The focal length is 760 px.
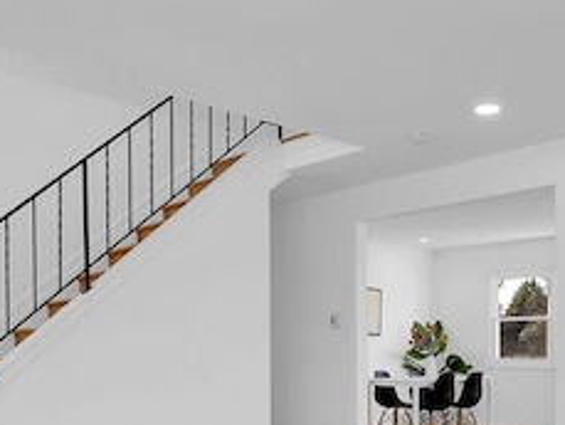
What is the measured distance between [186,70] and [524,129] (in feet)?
7.30

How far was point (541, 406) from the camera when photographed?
9223 mm

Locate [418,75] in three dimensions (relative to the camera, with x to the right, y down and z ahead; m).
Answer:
(0.73, -0.70, 4.08)

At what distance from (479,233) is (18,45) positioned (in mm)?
6439

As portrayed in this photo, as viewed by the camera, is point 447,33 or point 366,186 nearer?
point 447,33

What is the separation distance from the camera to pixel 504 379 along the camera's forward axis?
9.75 meters

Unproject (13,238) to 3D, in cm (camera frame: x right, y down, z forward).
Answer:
(-199, 24, 605)

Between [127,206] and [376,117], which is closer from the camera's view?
[376,117]

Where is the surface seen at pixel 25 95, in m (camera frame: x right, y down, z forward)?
(-1.92, -0.84, 6.31)

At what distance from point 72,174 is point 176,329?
1622mm

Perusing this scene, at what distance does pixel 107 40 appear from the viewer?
3.79m

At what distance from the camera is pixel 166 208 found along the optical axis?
5.97m

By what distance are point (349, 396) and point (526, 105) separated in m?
3.29

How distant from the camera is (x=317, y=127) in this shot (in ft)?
16.6

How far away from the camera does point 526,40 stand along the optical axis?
3.58 m

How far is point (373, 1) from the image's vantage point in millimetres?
3269

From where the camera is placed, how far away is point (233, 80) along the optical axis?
425 centimetres

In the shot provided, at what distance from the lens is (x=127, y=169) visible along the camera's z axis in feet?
21.7

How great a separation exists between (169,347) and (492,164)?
273 centimetres

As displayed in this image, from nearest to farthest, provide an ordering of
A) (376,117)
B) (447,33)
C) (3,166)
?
1. (447,33)
2. (376,117)
3. (3,166)

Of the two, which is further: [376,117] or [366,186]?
[366,186]

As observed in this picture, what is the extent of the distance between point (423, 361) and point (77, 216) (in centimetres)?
474

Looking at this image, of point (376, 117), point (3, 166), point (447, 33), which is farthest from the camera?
point (3, 166)
